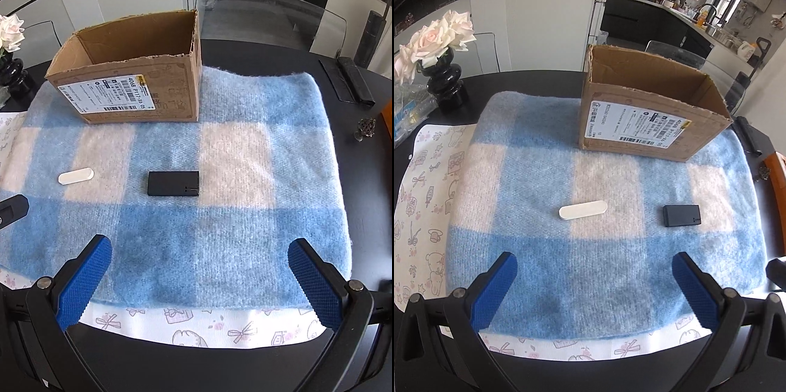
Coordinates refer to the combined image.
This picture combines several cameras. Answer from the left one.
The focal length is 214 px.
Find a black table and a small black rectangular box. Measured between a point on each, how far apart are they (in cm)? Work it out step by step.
Black table: at (366, 179), depth: about 28.9 cm
Small black rectangular box: at (173, 182), depth: about 27.5 cm
Gap in the image plane: about 32.6 cm
Depth gap = 28.9 - 27.5 = 1.4 cm
Distance = sqrt(gap in the image plane^2 + depth gap^2) = sqrt(32.6^2 + 1.4^2) = 32.6 cm
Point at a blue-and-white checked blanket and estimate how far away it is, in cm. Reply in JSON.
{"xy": [184, 235], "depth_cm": 25.7}
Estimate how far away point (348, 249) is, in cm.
23.8
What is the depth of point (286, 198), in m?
0.265
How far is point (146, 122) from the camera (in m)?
0.309
